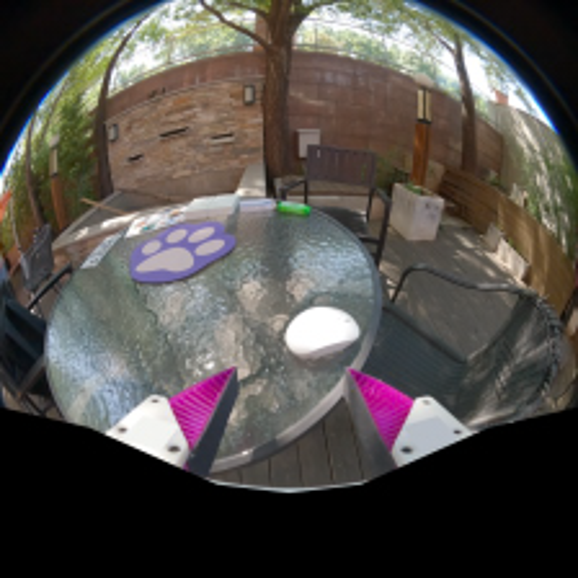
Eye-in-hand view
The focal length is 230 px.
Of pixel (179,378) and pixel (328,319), pixel (179,378) is lower.
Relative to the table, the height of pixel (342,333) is 0.030 meters.
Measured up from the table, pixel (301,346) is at 0.021 meters.
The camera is 0.242 meters above the table.
